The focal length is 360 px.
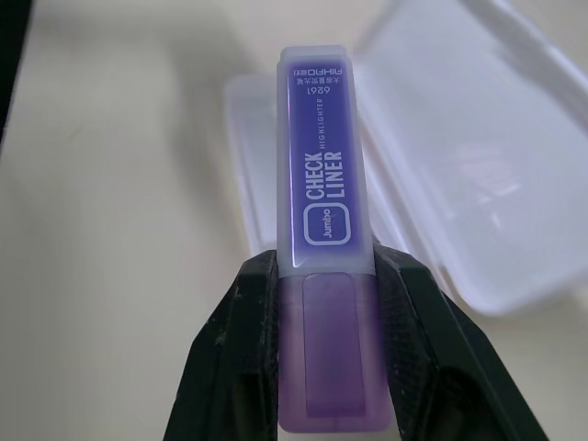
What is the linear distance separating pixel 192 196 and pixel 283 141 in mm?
124

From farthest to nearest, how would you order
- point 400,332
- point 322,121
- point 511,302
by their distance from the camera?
point 511,302
point 322,121
point 400,332

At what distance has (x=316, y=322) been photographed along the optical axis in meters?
0.082

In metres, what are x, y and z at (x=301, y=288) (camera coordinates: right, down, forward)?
(0.003, 0.016, 0.085)

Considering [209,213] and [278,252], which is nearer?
[278,252]

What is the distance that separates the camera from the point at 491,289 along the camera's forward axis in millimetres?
186

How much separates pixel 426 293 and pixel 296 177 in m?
0.045

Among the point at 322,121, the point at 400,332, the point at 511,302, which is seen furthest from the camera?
the point at 511,302

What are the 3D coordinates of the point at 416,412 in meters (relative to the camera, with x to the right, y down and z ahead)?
(0.022, 0.034, 0.063)

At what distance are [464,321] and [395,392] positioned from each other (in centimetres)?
2.2

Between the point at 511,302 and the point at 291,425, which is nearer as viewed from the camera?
the point at 291,425

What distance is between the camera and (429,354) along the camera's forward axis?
0.059m

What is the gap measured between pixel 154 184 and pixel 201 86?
92 mm

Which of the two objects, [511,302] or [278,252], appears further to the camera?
[511,302]

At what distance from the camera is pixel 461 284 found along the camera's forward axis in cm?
18.8

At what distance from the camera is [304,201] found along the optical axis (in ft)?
0.307

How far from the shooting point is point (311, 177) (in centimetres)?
9.6

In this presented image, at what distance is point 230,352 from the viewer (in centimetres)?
6.2

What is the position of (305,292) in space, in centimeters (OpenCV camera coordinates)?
(0.4, 1.7, 8.5)

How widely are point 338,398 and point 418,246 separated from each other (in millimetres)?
141

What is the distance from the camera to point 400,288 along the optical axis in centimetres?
7.3

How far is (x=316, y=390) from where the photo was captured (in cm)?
7.7
